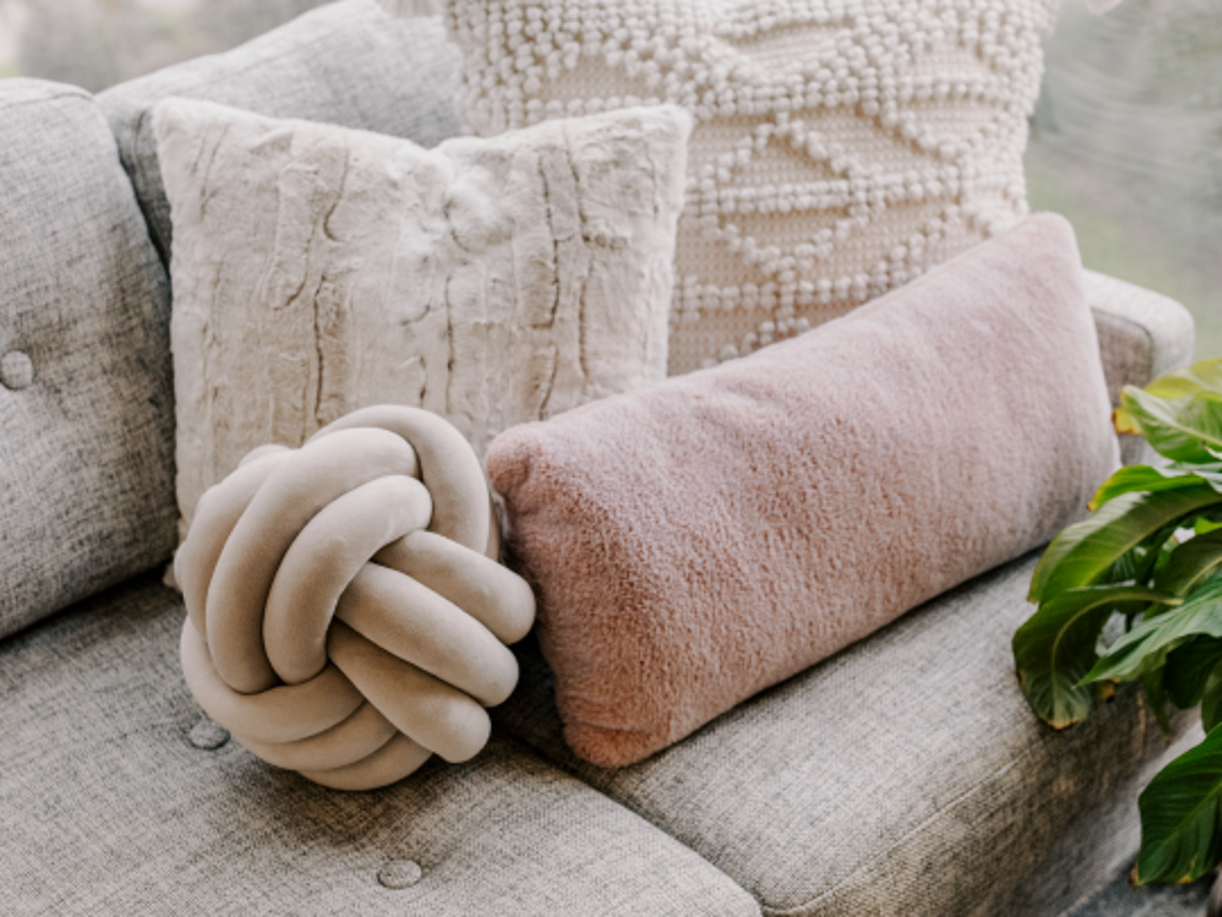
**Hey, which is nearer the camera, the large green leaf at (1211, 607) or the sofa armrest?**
The large green leaf is the nearer one.

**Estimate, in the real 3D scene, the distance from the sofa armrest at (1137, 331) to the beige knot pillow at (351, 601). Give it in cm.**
Roughly 83 centimetres.

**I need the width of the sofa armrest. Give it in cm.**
Best guess: 12 centimetres.

